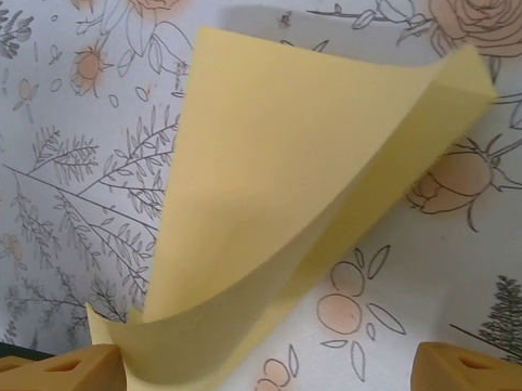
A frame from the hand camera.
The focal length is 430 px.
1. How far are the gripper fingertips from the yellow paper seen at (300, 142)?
About 5.1 centimetres.
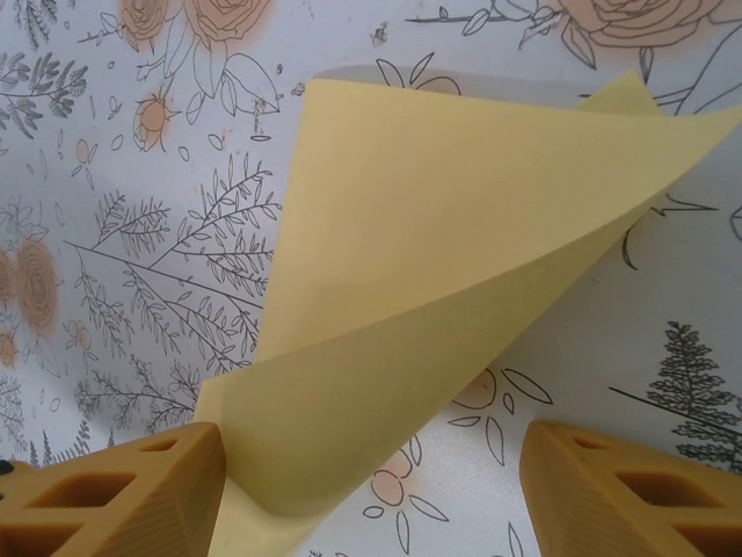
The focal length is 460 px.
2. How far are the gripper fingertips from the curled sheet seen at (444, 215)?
About 4.9 centimetres.
